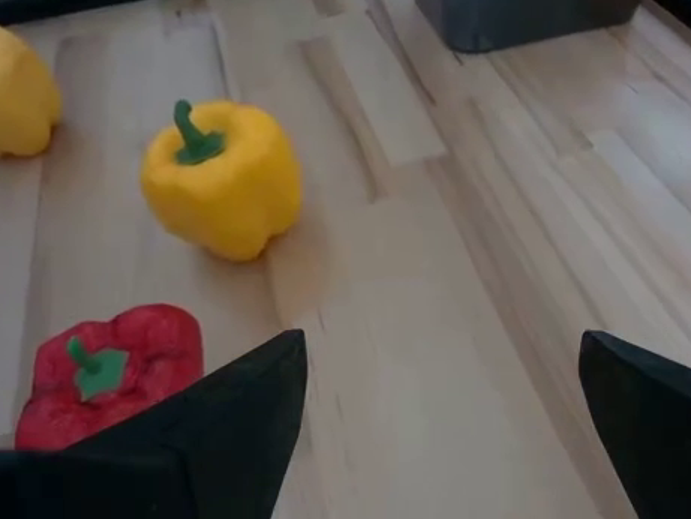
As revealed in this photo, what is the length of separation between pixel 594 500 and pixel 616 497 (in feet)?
0.033

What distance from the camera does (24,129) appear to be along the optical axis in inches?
13.93

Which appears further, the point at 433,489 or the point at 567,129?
the point at 567,129

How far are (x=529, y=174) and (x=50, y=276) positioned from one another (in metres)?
0.303

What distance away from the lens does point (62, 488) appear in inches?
1.65

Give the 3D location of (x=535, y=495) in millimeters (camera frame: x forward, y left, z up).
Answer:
(203, -83, -103)

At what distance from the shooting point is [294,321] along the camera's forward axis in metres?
0.270

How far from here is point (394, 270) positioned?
281mm

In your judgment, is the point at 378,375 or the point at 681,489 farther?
the point at 378,375

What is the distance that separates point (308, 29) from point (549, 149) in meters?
0.246

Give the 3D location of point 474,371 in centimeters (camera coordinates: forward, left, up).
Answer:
(24.0, -6.5, -5.6)

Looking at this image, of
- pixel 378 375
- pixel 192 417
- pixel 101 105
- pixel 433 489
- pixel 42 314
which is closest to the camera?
pixel 192 417

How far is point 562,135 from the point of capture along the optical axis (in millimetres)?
329

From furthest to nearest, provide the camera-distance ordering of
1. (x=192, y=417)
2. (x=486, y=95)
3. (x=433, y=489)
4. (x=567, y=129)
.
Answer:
(x=486, y=95) > (x=567, y=129) > (x=433, y=489) > (x=192, y=417)

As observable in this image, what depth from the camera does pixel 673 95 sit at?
0.340m

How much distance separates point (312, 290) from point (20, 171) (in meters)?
0.239

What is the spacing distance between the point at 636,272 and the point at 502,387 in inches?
4.21

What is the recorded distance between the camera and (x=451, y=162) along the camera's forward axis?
0.325m

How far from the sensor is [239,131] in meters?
0.254

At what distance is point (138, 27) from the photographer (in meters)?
0.470

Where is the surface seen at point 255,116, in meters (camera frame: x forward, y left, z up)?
(0.259, 0.045, 0.074)

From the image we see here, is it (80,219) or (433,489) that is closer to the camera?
(433,489)

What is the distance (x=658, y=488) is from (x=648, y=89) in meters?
0.367
